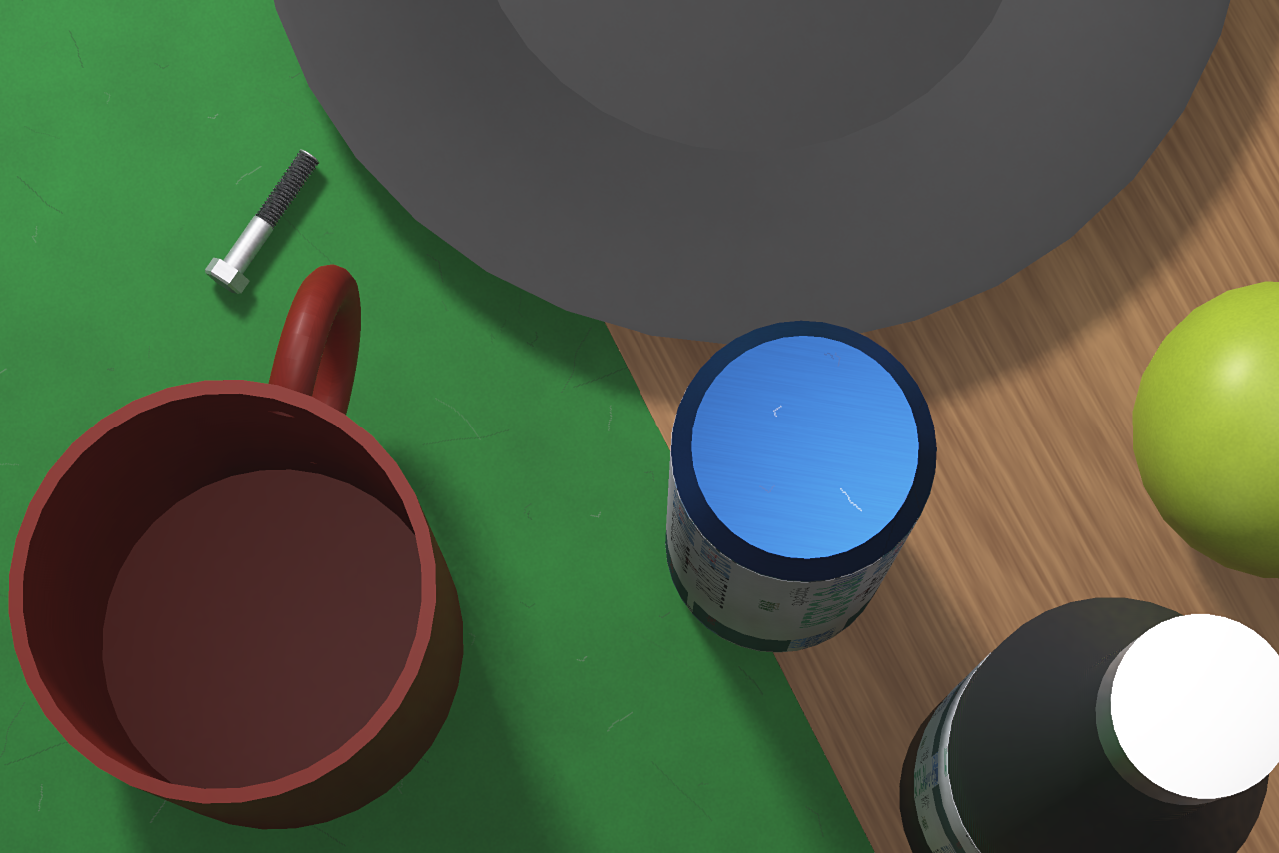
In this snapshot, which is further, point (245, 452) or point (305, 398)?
point (245, 452)

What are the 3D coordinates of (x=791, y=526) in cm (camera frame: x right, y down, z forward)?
(3.0, 2.0, 59.4)

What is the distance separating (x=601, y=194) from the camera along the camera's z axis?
28.90 inches

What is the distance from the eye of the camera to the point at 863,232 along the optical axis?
2.397 feet

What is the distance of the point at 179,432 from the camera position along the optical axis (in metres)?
0.666

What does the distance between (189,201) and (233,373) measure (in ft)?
0.148

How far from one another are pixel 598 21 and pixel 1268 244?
174mm

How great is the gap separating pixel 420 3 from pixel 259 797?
0.220 metres

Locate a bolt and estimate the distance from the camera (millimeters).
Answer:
[261,226], 737 millimeters

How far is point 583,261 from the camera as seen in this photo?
726 millimetres

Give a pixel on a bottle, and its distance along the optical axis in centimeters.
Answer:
[1100, 738], 50.5 centimeters

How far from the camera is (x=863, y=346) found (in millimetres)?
602

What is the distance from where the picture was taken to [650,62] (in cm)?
74.7

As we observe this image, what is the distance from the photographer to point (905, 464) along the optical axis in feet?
1.957

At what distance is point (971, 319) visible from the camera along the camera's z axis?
739 mm

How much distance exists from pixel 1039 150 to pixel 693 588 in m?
0.144

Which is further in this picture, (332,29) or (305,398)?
(332,29)

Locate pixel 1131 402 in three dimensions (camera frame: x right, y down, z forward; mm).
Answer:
(120, -6, 735)
